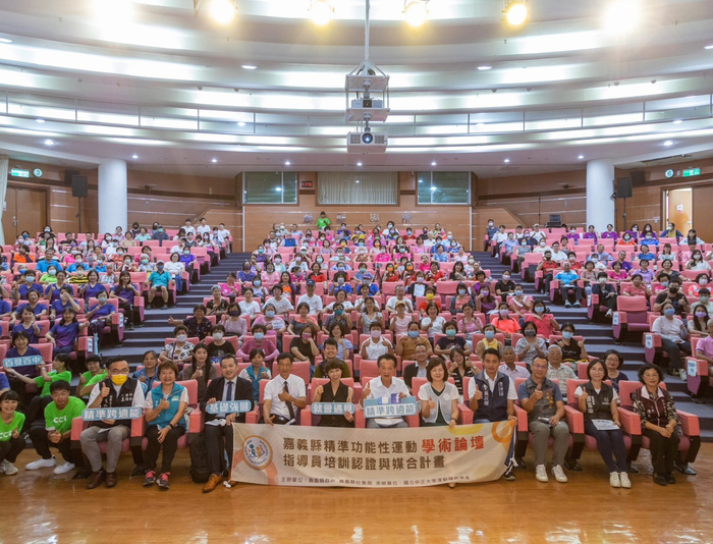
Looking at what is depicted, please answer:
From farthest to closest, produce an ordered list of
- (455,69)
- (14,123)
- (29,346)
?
(14,123)
(455,69)
(29,346)

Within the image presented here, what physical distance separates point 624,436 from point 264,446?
9.74ft

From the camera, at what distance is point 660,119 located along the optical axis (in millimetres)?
10469

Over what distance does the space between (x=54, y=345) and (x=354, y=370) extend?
369cm

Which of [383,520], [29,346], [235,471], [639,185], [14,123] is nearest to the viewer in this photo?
[383,520]

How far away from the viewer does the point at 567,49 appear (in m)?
7.46

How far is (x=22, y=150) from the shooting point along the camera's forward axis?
13016mm

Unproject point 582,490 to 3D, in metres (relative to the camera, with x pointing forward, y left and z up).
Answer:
(3.96, -1.73, -1.68)

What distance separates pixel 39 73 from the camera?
9.15 meters

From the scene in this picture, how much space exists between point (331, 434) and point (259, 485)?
0.72 m

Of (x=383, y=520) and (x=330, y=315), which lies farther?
(x=330, y=315)

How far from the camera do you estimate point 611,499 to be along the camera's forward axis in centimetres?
380

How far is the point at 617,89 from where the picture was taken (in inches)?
402

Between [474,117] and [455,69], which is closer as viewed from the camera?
[455,69]

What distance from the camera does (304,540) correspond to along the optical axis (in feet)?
10.6

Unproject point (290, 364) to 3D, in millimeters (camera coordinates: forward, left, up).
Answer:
(4473, 568, -797)

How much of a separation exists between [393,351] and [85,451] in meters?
3.37

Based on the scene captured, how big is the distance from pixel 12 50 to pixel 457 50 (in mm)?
6814

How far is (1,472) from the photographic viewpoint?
4.34 meters

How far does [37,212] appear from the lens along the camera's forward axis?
49.3 feet

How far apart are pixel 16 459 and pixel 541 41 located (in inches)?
322

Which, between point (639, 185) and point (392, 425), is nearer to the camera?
point (392, 425)

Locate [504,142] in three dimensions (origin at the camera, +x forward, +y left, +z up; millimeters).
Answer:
(12125, -3475, 3045)
